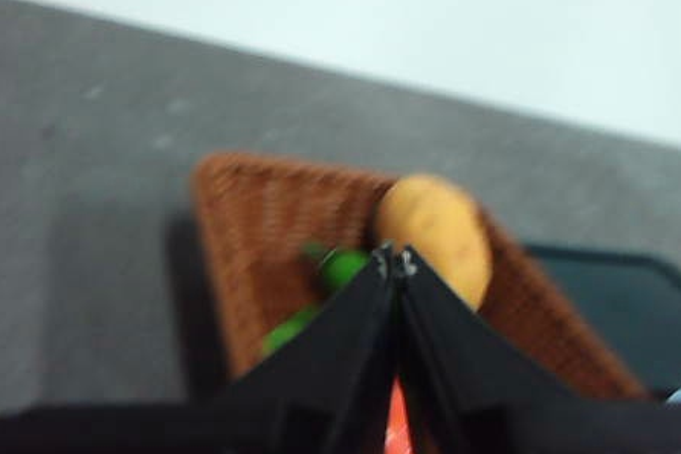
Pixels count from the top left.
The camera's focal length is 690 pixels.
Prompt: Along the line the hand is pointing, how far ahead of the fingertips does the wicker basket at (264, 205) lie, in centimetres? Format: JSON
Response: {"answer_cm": 24.8}

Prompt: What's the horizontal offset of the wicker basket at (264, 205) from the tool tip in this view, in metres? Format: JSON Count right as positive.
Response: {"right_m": -0.077}

